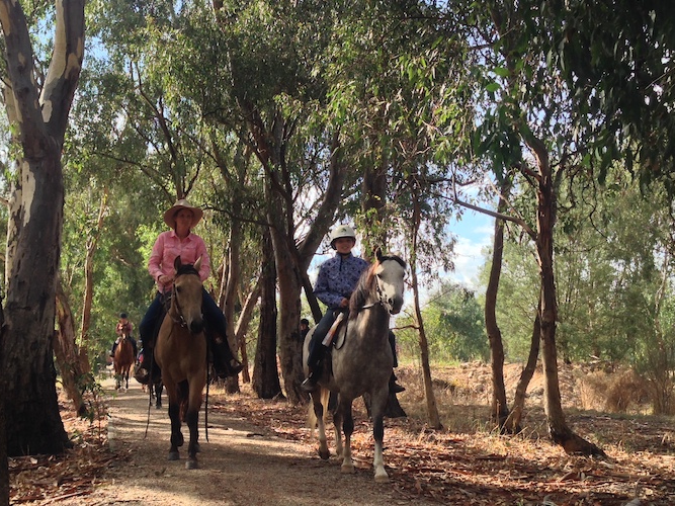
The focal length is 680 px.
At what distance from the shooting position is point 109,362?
49.9 m

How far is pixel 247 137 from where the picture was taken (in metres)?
16.0

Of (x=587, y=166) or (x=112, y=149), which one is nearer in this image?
(x=587, y=166)

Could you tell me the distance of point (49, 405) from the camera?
8.45 meters

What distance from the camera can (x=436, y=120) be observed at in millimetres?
8204

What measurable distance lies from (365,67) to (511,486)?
6.03 m

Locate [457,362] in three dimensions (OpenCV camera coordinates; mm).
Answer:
(7096, 6520, 41061)

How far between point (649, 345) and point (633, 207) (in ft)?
15.4

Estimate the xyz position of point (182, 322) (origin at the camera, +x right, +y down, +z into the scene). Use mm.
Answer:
(-1728, 774, 7455)

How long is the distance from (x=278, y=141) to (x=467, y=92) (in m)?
10.2

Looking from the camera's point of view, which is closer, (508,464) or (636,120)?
(636,120)

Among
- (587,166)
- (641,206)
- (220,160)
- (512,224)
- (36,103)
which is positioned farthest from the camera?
(641,206)

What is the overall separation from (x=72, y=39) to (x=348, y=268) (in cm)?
492

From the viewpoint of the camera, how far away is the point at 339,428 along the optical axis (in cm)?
833

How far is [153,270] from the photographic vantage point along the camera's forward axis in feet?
26.0

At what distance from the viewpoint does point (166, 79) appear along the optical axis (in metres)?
14.5

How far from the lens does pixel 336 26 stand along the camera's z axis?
11260 mm

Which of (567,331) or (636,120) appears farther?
(567,331)

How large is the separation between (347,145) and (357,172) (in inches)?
171

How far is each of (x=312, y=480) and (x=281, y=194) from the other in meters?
9.72

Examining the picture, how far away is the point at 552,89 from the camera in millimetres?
7015

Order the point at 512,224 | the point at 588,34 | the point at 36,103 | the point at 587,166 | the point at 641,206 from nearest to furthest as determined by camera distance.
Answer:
the point at 588,34 < the point at 36,103 < the point at 587,166 < the point at 512,224 < the point at 641,206

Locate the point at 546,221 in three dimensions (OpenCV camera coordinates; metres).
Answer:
(2.83, -0.43, 9.52)
